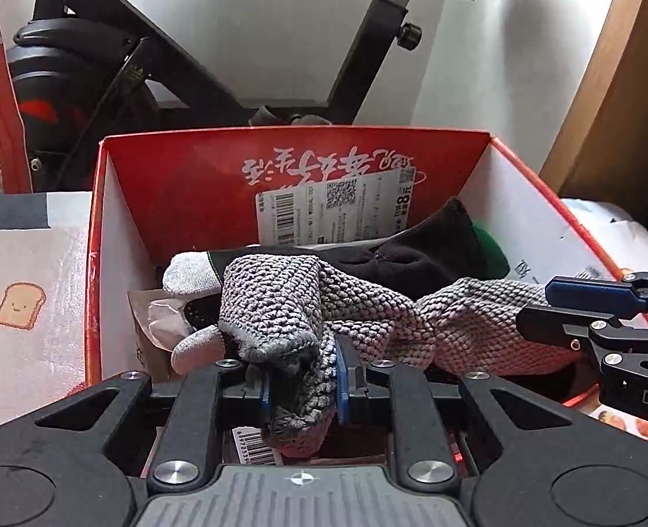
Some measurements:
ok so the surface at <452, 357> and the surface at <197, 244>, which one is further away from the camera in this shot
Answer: I think the surface at <197, 244>.
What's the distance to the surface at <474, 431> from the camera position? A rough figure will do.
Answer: Roughly 8 cm.
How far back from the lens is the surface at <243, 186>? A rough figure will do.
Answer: About 30 cm.
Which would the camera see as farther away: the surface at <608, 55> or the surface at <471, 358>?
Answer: The surface at <608, 55> is more distant.
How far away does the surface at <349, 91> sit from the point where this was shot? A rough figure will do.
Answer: 79 cm.
